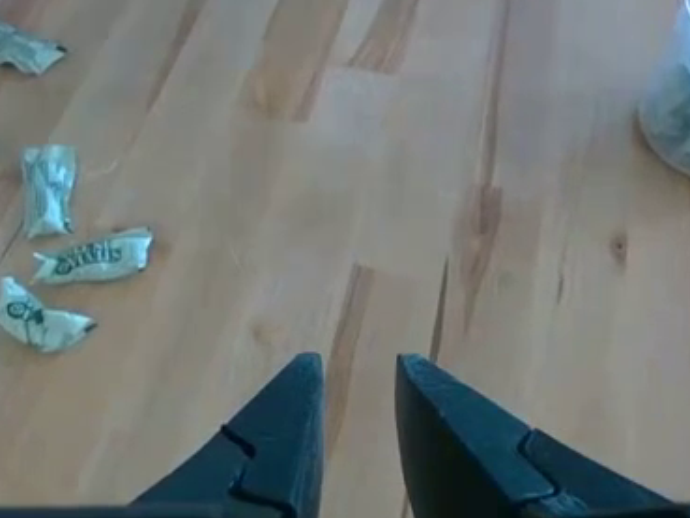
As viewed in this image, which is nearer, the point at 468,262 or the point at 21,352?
the point at 21,352

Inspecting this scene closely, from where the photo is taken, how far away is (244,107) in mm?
342

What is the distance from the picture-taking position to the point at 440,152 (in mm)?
335

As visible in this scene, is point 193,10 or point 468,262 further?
point 193,10

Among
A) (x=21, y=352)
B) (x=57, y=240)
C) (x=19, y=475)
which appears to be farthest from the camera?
(x=57, y=240)

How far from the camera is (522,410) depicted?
267 millimetres

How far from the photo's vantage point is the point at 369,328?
11.09 inches

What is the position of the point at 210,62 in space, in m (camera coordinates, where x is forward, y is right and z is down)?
(0.358, -0.079, -0.115)

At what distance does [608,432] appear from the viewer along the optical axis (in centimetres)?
26.5

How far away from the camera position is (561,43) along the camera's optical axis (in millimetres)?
383

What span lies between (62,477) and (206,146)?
178 mm

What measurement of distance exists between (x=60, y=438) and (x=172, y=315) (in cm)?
7.1

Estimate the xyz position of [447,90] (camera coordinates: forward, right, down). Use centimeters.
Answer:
(35.8, 5.9, -9.7)

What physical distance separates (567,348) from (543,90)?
0.160 m

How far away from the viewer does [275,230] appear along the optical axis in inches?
11.96

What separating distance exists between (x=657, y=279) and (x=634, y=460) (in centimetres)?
9.3

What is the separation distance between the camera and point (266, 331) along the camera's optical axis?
0.277 metres

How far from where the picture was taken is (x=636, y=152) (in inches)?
13.55

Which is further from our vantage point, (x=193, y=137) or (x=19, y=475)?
(x=193, y=137)

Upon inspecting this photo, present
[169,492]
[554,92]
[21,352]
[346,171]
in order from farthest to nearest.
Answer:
[554,92] > [346,171] > [21,352] > [169,492]

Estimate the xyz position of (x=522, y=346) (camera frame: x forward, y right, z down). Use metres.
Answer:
(0.282, 0.081, 0.040)

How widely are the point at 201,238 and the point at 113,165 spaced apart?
0.066 m

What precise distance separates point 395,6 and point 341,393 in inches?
9.99
